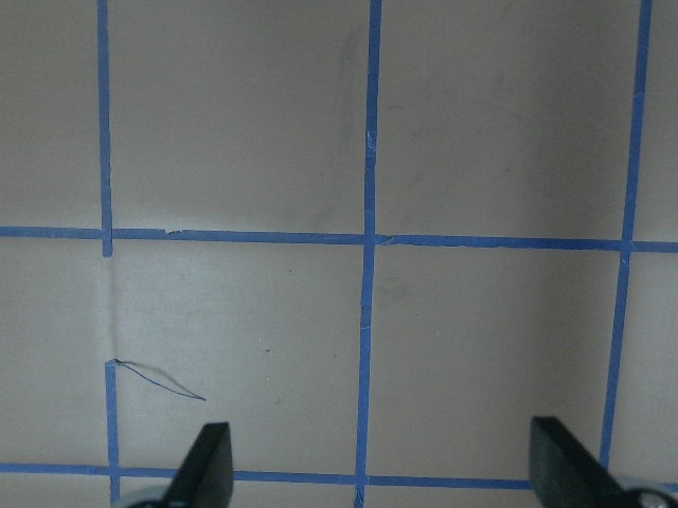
Based on this photo, what's the distance between the surface at [7, 435] and the surface at [88, 277]? Use millimeters. Tell me briefly.
Answer: roughly 185 millimeters
Determine whether the surface at [7, 435] is located at a distance greater than 1200 millimeters from the camera. Answer yes or no.
Answer: No.
Range to the surface at [342, 93]? Use millimeters. Tell me briefly.
Answer: Looks like 442 millimeters.
Find the distance between the surface at [88, 277] and the camera. Use millimeters. Tell me briefly.
Answer: It's 467 millimeters away.
In this picture, how far from the camera is the surface at [411, 314]? Use millimeters. Tell me briefly.
Answer: Roughly 467 millimeters from the viewpoint.
Find the real distance, not the image one, between the surface at [319, 310] and the surface at [342, 93]. Use millimeters. Tell me briefly.
Answer: That's roughly 201 millimeters.
